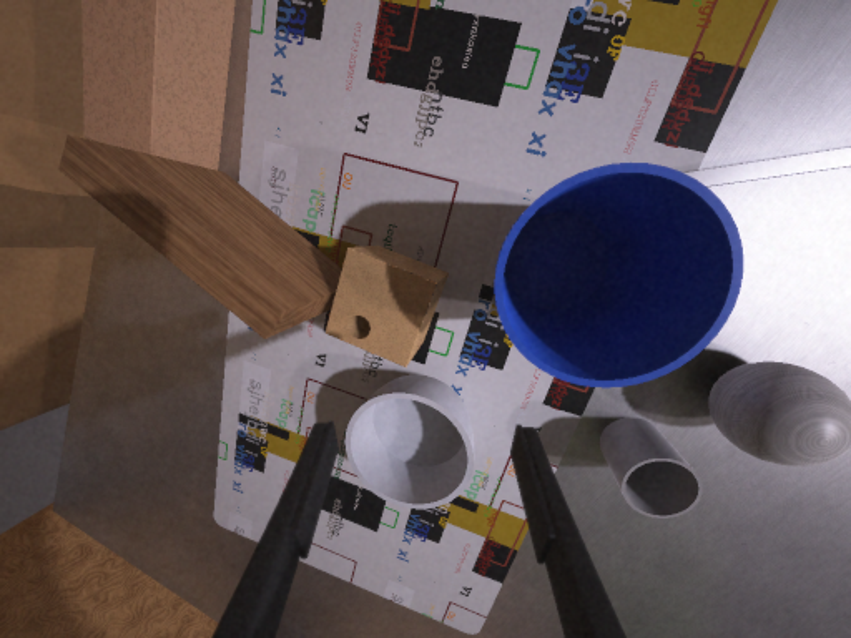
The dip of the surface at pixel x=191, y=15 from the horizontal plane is 90 degrees.
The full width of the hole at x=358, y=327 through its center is 0.7 inches.
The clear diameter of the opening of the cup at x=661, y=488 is 1.8 inches.
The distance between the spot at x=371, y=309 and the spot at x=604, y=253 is 7.0 inches.
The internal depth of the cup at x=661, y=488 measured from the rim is 2.0 inches.
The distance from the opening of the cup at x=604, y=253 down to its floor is 4.7 inches.
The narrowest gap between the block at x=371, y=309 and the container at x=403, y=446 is 1.0 inches.
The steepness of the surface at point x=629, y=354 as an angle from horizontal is 89 degrees.
